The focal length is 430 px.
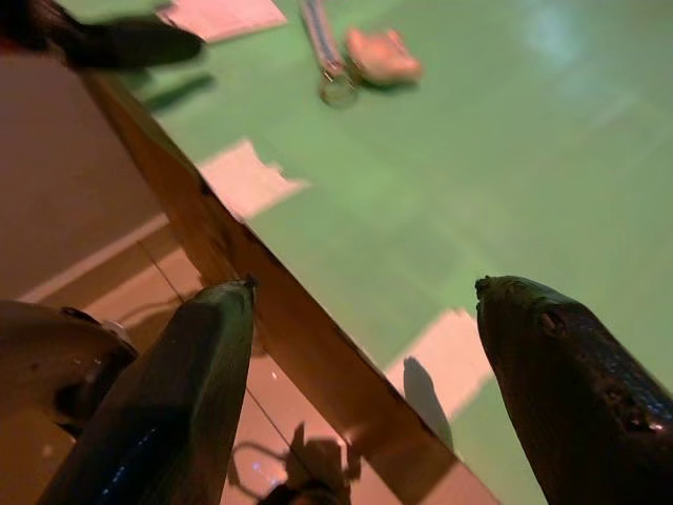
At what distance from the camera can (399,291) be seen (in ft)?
0.686

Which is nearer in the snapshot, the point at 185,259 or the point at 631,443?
the point at 631,443

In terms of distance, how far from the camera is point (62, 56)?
21.2 cm

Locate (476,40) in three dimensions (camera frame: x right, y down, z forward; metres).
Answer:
(0.102, -0.150, 0.305)

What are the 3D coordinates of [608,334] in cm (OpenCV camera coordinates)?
(4.4, 1.4, 6.9)

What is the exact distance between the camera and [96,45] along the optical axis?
0.212 meters

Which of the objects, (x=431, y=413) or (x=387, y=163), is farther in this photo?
(x=387, y=163)

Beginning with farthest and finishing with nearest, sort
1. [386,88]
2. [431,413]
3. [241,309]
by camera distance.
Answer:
[386,88], [431,413], [241,309]

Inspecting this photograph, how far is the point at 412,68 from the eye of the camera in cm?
26.2

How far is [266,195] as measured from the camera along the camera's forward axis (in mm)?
236

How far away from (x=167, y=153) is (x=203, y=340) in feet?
0.856

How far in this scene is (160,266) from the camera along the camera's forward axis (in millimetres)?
825

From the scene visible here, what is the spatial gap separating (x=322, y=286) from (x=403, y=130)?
114 millimetres

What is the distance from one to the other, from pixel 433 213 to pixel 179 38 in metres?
0.174

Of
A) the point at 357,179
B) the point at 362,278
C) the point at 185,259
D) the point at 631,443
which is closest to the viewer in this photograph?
the point at 631,443

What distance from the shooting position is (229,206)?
0.233 m

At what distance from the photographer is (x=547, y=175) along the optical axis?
24.7cm

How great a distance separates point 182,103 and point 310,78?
83 millimetres

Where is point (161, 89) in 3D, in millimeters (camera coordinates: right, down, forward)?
(-112, -101, 270)

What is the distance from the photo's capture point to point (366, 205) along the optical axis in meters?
0.233

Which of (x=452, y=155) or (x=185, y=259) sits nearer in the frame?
(x=452, y=155)

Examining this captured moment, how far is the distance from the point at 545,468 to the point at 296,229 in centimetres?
16.9

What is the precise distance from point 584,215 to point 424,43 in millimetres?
161
